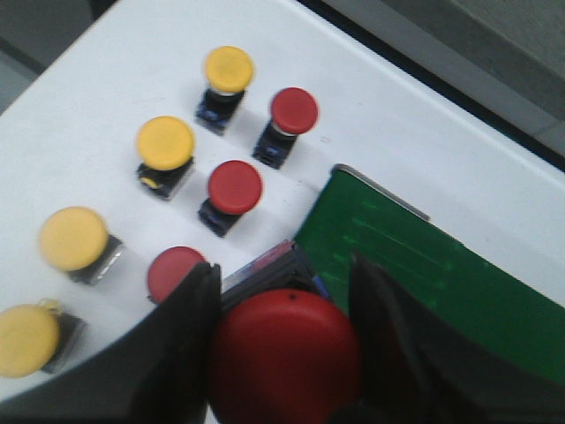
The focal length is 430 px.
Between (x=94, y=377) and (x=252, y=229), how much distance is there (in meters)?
0.298

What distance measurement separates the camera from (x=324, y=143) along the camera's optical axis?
0.403 meters

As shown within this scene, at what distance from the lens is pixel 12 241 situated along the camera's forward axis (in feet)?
1.057

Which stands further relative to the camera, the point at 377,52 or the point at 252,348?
the point at 377,52

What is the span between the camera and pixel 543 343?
315 mm

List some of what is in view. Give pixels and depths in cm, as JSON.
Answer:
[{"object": "red button", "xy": [286, 357], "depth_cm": 10.1}, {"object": "green belt", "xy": [424, 275], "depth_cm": 31.0}]

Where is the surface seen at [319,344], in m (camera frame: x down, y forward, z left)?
(0.036, 0.103, -0.009)

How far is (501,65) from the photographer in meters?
0.385

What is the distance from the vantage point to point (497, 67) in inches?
15.31

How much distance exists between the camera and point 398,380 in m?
0.085

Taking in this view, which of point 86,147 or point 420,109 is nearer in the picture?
point 86,147

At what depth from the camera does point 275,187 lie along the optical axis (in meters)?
0.380

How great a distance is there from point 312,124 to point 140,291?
181 mm

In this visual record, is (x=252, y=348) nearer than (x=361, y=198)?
Yes

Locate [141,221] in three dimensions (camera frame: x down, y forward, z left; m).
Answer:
(0.023, 0.347, 0.113)

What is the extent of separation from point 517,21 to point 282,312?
0.372 meters

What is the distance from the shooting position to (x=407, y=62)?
17.74 inches

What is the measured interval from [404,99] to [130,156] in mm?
270
